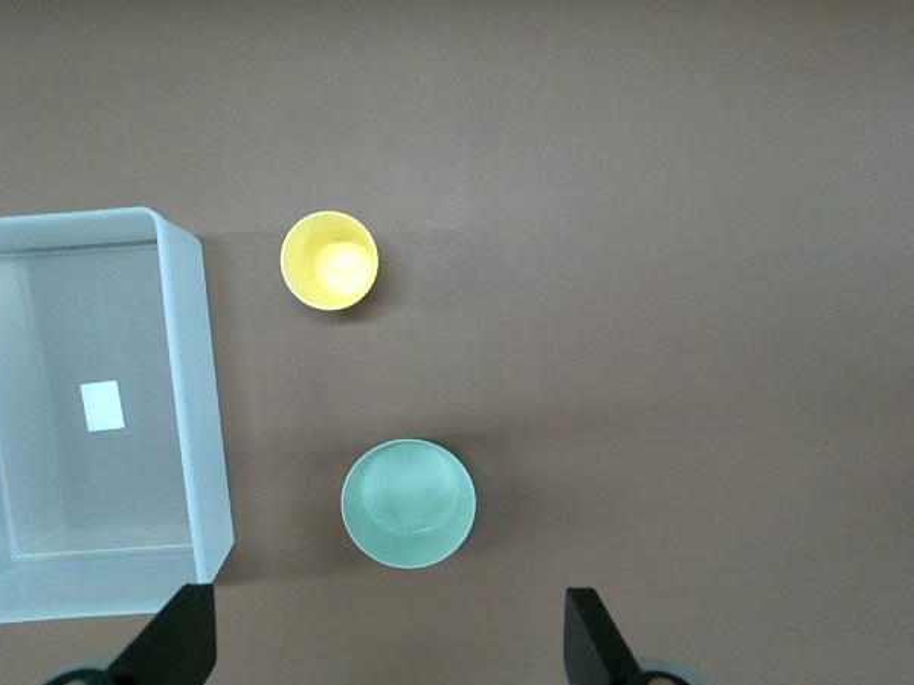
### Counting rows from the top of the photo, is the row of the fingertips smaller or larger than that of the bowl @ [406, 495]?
larger

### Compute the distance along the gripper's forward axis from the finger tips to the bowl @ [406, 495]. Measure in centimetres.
40.0 centimetres

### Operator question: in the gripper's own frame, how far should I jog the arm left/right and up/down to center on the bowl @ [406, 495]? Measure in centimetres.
1.3 centimetres left, then 9.1 centimetres down

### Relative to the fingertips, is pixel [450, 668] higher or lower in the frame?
lower

